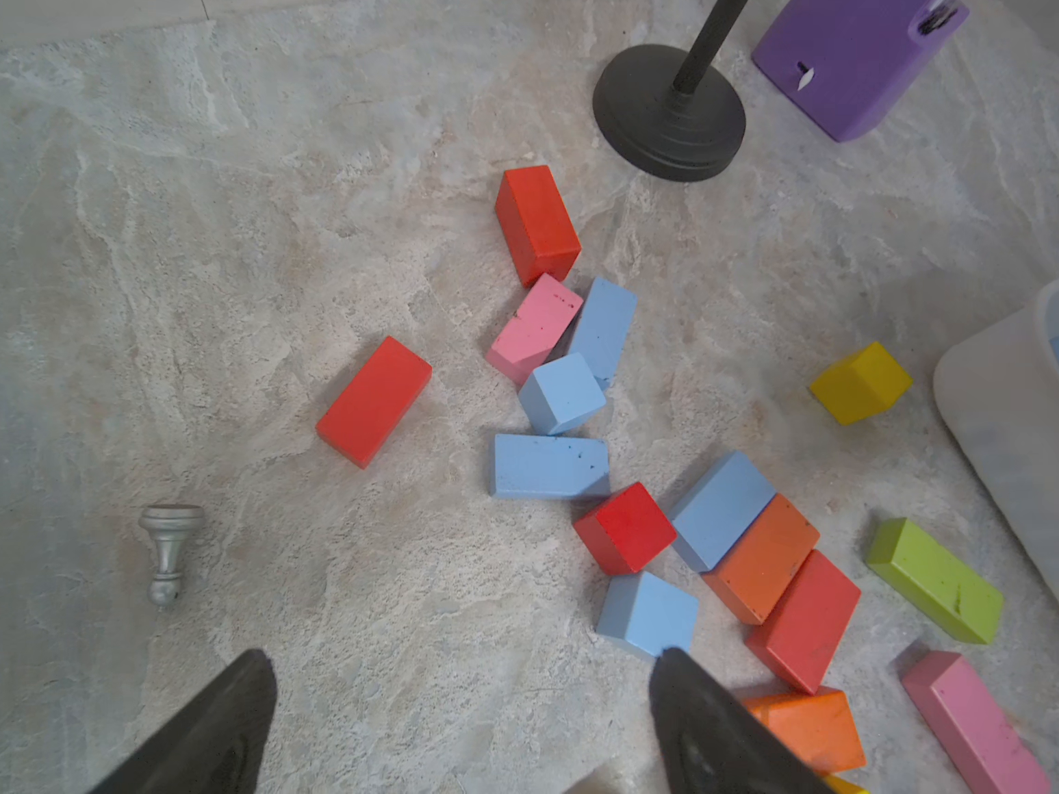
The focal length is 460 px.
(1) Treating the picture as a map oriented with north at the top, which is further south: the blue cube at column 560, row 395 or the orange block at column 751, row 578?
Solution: The orange block
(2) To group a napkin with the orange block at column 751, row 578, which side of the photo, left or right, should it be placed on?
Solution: Right
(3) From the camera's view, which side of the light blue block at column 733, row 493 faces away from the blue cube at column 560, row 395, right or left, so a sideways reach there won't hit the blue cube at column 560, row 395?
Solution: Right
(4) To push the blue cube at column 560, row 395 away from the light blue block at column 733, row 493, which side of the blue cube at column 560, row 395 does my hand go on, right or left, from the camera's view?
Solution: Right
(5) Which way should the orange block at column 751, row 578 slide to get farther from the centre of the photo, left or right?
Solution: Right
